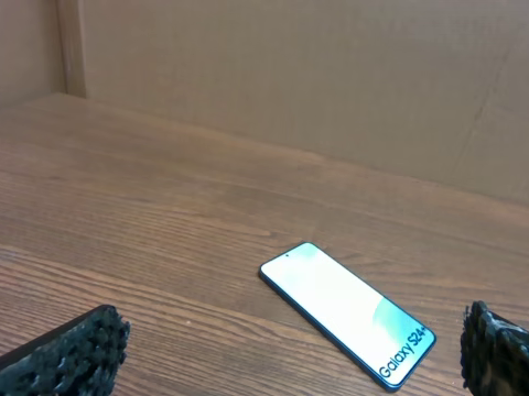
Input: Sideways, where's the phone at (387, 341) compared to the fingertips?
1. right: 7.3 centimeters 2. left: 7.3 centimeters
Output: 1
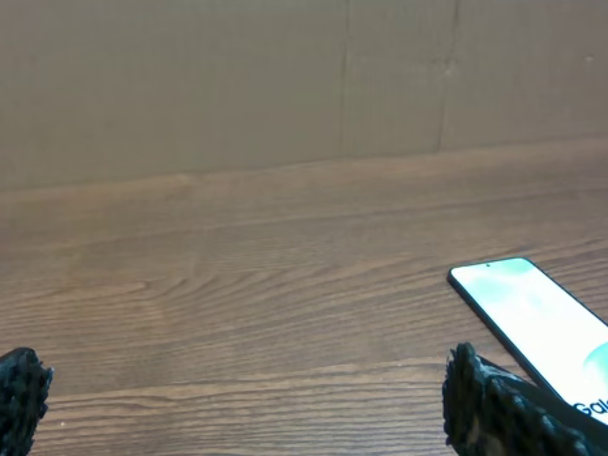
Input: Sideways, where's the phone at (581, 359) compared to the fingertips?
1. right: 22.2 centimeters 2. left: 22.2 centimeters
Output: 1
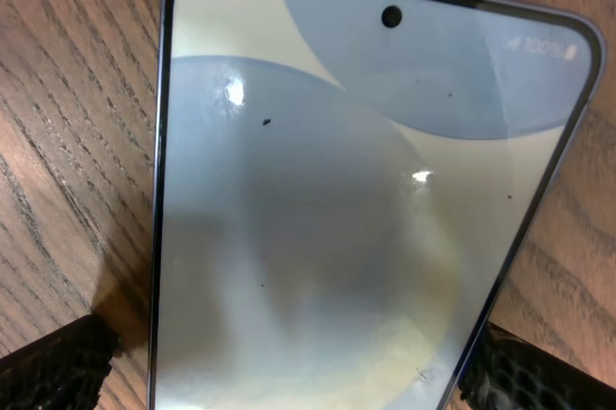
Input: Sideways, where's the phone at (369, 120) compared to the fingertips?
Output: right: 1.6 centimeters
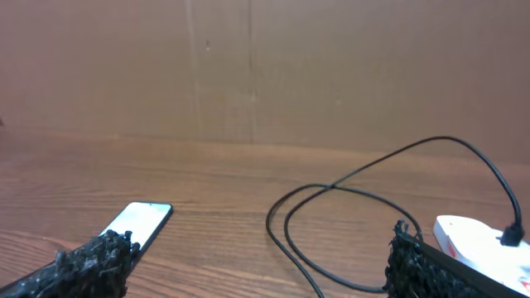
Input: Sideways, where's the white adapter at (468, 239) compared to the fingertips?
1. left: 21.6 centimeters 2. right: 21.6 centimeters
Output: 2
